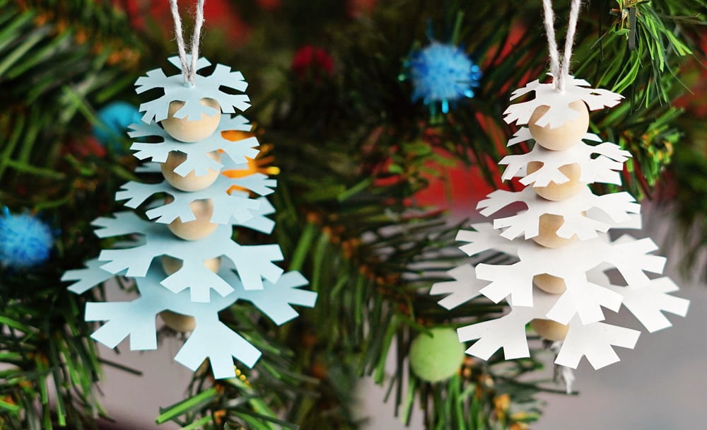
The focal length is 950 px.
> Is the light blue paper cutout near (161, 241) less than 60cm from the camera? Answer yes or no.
yes
